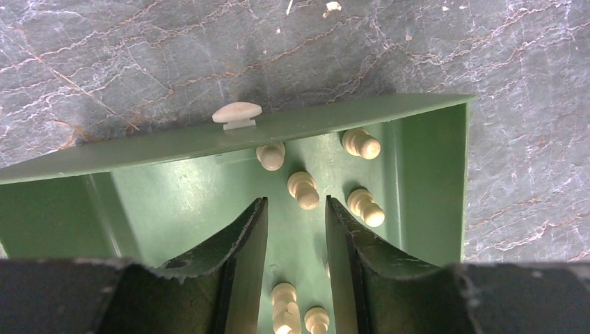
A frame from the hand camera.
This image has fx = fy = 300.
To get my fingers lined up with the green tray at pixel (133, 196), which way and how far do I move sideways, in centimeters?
9.1 centimeters left.
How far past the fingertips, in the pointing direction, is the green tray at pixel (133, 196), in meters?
0.014 meters.
